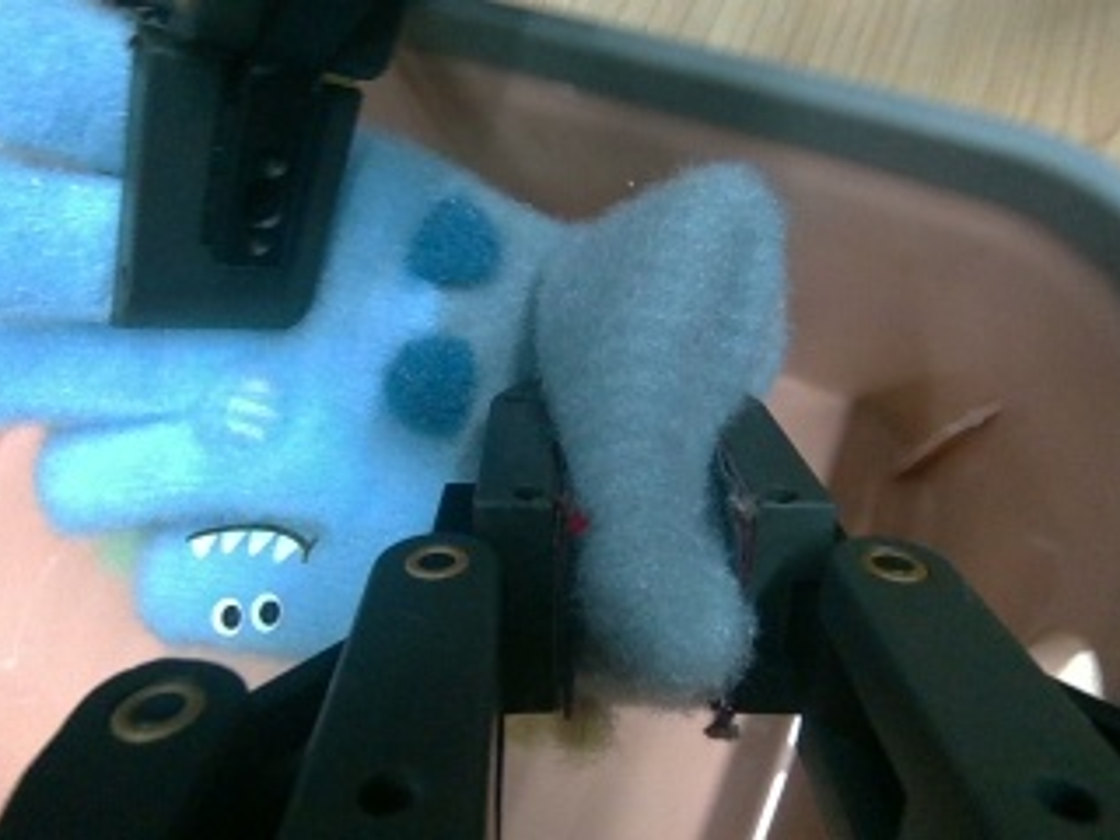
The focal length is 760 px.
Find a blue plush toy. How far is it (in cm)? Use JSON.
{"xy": [264, 446], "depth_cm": 11.1}
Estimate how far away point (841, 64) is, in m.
0.199
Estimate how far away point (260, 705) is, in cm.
6.2
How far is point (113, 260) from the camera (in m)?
0.096
